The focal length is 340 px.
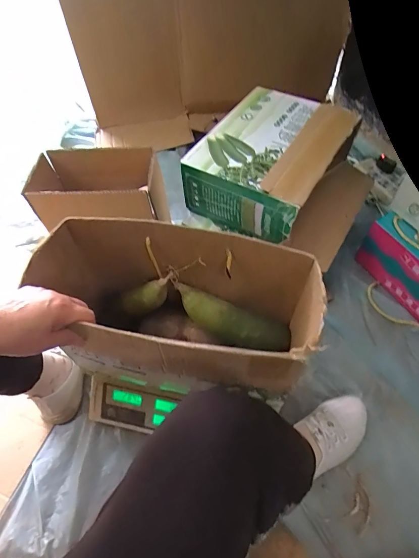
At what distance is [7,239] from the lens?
102.8 centimetres

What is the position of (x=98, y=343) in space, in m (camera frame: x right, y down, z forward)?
(-0.136, 0.079, 0.414)

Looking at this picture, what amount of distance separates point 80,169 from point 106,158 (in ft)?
0.259

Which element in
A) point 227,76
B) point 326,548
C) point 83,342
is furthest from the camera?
point 227,76

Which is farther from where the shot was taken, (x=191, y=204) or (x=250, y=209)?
(x=191, y=204)

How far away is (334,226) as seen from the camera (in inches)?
30.62

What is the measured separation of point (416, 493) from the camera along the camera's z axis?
58.7cm

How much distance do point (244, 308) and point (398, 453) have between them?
40.3 centimetres

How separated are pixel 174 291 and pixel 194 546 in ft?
1.195

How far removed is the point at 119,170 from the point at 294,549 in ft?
2.729

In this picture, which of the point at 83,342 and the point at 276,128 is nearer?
the point at 83,342

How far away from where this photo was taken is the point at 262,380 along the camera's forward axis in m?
0.398

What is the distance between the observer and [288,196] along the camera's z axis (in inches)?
24.51

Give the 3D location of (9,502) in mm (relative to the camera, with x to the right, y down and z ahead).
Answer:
(-361, 403, 610)

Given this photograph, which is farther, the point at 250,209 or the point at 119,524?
the point at 250,209

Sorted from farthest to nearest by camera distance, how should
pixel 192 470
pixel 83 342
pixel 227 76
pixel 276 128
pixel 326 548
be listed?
pixel 227 76
pixel 276 128
pixel 326 548
pixel 83 342
pixel 192 470

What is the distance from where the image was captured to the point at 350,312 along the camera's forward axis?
2.606 ft

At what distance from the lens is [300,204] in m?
0.622

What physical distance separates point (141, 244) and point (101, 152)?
15.57 inches

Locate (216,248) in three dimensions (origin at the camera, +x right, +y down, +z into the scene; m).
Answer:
(0.010, -0.043, 0.486)

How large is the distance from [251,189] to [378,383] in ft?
1.614

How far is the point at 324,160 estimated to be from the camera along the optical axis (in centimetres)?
69.2

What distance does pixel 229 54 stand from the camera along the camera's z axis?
47.64 inches
